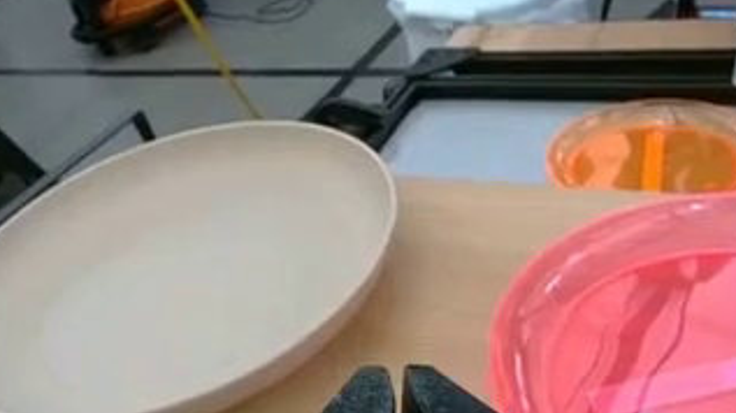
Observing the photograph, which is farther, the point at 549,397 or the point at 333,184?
the point at 333,184

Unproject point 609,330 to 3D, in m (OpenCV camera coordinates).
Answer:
(0.084, 0.044, 0.266)

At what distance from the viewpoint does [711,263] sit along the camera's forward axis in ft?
0.930

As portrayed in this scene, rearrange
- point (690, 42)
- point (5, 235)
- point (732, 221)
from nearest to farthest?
1. point (732, 221)
2. point (5, 235)
3. point (690, 42)

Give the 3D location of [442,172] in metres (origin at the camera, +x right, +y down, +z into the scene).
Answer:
(0.062, -0.027, 0.652)

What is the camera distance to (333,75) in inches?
119.52

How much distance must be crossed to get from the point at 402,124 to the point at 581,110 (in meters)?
0.164

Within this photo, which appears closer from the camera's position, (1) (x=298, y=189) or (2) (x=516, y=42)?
(1) (x=298, y=189)

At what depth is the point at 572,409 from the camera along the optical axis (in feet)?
0.789

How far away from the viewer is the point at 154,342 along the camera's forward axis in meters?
0.308

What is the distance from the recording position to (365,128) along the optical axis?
2.344 ft

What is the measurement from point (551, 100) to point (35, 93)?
3312mm

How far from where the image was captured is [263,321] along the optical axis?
30.6cm

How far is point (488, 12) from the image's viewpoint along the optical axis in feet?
5.212

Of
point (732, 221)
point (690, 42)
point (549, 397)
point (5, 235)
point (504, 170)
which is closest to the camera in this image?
point (549, 397)

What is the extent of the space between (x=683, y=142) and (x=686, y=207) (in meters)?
0.341

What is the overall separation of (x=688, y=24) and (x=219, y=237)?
1.924ft

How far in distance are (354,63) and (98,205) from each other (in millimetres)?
2773

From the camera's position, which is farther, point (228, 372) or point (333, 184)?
point (333, 184)

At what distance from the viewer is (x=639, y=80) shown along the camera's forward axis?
27.12 inches

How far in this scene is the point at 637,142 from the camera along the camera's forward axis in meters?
0.617

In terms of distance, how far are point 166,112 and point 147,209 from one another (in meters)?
2.728

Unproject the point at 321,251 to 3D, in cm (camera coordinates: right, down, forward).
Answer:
(-2.1, 2.1, 33.5)
